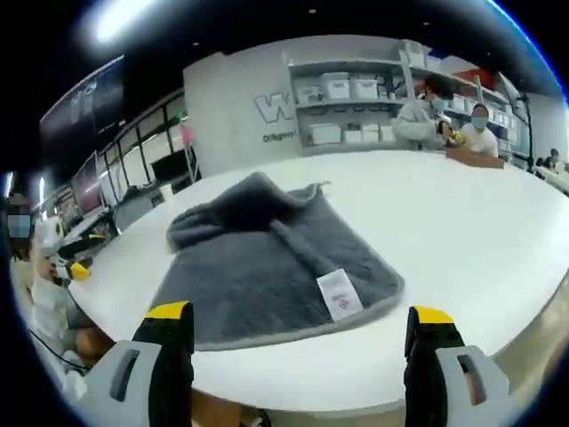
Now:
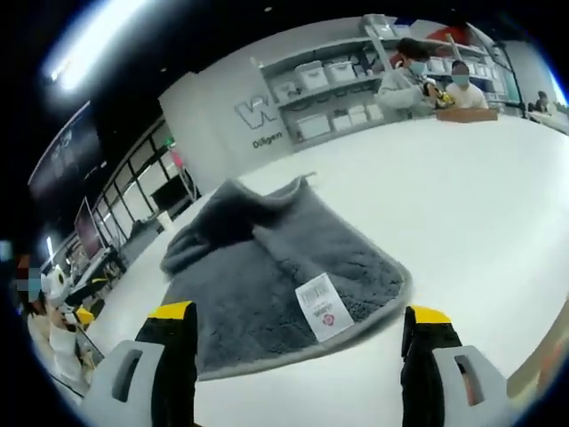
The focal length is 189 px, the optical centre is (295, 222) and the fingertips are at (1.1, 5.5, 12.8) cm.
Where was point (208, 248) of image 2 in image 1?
[221, 230]
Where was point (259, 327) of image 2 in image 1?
[278, 306]
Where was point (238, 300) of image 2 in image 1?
[256, 281]
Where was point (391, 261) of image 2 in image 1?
[390, 269]
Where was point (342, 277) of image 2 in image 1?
[353, 275]
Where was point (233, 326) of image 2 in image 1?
[252, 303]
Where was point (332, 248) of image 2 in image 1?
[344, 252]
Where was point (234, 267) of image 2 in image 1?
[251, 252]
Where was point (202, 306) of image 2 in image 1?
[217, 284]
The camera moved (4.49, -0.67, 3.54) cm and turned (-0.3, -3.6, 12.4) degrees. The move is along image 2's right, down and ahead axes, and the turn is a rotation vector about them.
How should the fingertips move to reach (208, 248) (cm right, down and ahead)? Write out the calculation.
Match in image 1: (221, 230)
Lens distortion: too large to triangulate
Estimated depth ≈ 31.8 cm
Right of the camera ≈ -16.0 cm
Down from the camera ≈ 4.9 cm
From the fingertips = (right, down, depth) − fingertips = (-16.0, 4.9, 31.8) − (1.1, 5.5, 12.8) = (-17.1, -0.6, 19.0) cm
Between the fingers? no
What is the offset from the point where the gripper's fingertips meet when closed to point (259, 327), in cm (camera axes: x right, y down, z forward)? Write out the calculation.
Match in image 1: (278, 306)
Lens distortion: too large to triangulate
Estimated depth ≈ 14.1 cm
Right of the camera ≈ -3.1 cm
Down from the camera ≈ 9.1 cm
From the fingertips = (right, down, depth) − fingertips = (-3.1, 9.1, 14.1) − (1.1, 5.5, 12.8) = (-4.2, 3.6, 1.3) cm
Between the fingers? no
